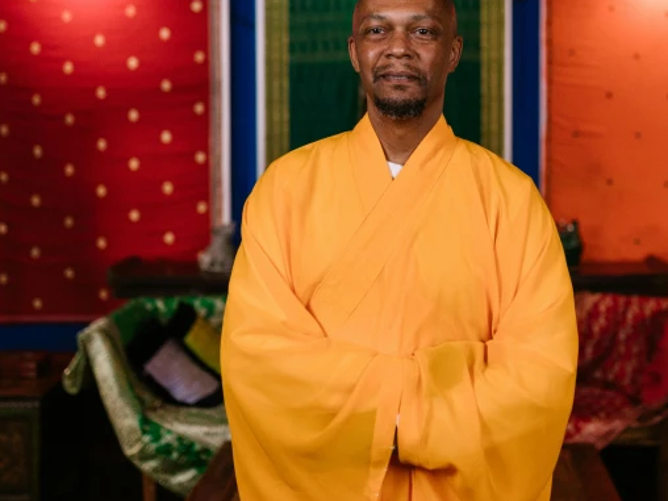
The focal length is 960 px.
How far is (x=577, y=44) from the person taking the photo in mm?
5008

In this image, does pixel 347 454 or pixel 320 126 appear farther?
pixel 320 126

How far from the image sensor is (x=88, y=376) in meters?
4.10

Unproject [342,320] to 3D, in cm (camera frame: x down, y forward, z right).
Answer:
(14, 192, 2)

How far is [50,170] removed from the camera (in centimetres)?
530

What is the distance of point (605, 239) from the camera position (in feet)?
16.7

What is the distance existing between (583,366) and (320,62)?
6.81 ft

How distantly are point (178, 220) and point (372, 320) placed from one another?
3498mm

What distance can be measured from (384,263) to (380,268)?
1cm

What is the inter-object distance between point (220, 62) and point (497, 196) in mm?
3440

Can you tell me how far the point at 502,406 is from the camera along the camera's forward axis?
72.2 inches

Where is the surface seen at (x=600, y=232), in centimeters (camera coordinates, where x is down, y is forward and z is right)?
(-10, 509, 143)

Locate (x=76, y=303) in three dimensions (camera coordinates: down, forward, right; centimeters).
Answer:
(29, 538, -141)

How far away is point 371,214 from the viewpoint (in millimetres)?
1917

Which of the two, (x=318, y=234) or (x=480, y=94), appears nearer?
(x=318, y=234)

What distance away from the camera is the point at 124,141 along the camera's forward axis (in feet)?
17.2

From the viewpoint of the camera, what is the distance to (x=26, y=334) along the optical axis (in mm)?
5460

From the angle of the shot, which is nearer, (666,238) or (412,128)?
(412,128)

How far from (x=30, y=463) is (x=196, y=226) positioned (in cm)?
168

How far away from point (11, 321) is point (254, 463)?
12.4ft

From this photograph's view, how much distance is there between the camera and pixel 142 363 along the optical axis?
4.43 meters
